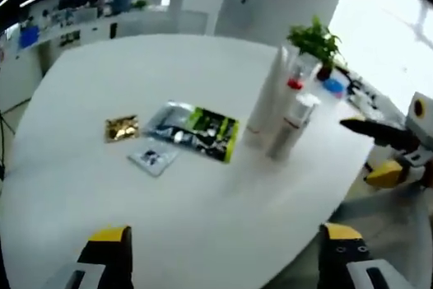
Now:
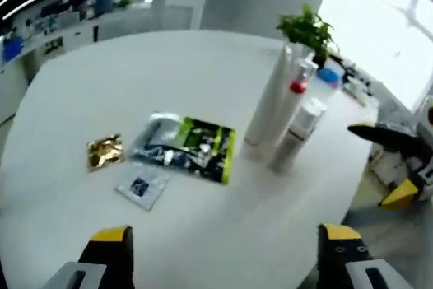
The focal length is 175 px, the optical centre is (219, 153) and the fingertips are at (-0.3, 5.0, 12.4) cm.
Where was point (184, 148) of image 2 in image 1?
[193, 130]
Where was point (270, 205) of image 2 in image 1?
[267, 185]
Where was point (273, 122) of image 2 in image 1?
[272, 113]
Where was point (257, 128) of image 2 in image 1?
[257, 117]
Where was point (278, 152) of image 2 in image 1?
[276, 140]
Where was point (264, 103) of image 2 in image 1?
[263, 95]
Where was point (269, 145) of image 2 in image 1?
[269, 133]
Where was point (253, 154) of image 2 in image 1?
[255, 141]
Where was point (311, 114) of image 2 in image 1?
[305, 105]
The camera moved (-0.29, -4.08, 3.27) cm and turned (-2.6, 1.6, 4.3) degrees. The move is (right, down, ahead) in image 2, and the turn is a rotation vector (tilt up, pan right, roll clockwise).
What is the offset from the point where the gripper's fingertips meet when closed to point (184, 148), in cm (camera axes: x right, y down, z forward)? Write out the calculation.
Match in image 1: (193, 130)
Lens distortion: small
Corrected for the turn = (193, 130) rotated by (2.6, -1.6, -4.3) degrees = (186, 124)
Shift in y = 124 - 148 = -24 px
Pixels from centre = 124 - 153 = -29 px
Depth = (focal length × move down - pixels from centre × move ahead) / shift = (175 × (-4.08) - (-29) × 3.27) / (-24) = (-714 - (-94.83)) / (-24) = -619.17 / (-24) = 25.8 cm
Right of the camera ≈ -5.3 cm
Down from the camera ≈ -0.8 cm
Offset = (right, down, depth) - fingertips = (-5.3, -0.8, 25.8) - (-0.3, 5.0, 12.4) = (-5.0, -5.8, 13.4) cm
Would closing now pinch that exact spot? no
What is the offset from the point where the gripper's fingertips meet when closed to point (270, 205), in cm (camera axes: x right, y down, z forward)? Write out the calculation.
Match in image 1: (267, 185)
Lens distortion: small
Corrected for the turn = (267, 185) rotated by (2.6, -1.6, -4.3) degrees = (263, 173)
Shift in y = 173 - 205 = -32 px
Pixels from centre = 173 - 153 = 20 px
Depth = (focal length × move down - pixels from centre × move ahead) / shift = (175 × (-4.08) - 20 × 3.27) / (-32) = (-714 - 65.4) / (-32) = -779.4 / (-32) = 24.4 cm
Right of the camera ≈ 7.5 cm
Down from the camera ≈ 7.7 cm
Offset = (right, down, depth) - fingertips = (7.5, 7.7, 24.4) - (-0.3, 5.0, 12.4) = (7.8, 2.7, 12.0) cm
Would closing now pinch that exact spot? no
